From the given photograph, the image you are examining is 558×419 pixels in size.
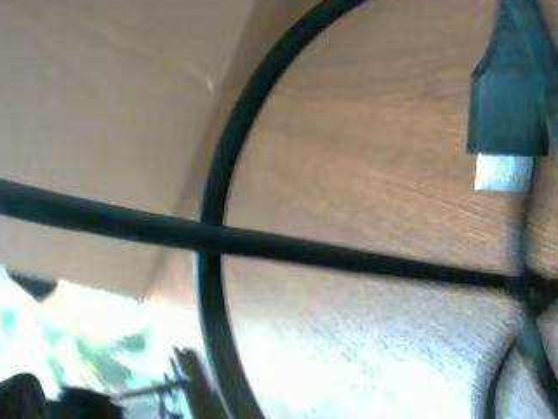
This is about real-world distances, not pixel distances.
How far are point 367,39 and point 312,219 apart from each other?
0.551ft

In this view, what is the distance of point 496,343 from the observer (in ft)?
0.846

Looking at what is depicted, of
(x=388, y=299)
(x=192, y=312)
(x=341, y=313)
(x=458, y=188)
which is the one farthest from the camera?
(x=192, y=312)

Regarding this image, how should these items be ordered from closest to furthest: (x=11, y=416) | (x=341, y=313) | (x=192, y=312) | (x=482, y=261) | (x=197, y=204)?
(x=11, y=416) → (x=482, y=261) → (x=341, y=313) → (x=192, y=312) → (x=197, y=204)

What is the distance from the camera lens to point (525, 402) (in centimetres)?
23.3

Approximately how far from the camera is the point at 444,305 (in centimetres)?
29.9

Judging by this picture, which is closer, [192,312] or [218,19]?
[192,312]

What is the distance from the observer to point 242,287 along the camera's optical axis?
0.586 m

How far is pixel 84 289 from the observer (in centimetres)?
101.9

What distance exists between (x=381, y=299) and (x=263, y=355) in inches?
6.73

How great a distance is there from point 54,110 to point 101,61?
0.106 meters

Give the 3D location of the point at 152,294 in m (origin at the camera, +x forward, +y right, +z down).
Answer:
(0.958, -0.208, 0.141)

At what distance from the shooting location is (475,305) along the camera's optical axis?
0.909 ft

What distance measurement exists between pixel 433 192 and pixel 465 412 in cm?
13.1

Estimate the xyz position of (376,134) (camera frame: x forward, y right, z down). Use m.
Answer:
(0.424, 0.075, -0.057)

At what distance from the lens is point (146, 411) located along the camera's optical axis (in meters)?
0.596

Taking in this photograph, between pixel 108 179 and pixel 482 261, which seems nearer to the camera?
pixel 482 261

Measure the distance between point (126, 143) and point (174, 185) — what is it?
0.106 m

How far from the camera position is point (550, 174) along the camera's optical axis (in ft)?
0.842

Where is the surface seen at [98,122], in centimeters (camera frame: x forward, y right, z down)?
(93.7, -29.0, -14.1)

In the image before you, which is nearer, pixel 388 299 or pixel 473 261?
pixel 473 261

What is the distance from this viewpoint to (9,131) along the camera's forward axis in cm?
89.9

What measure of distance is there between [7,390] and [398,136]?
34.0 centimetres
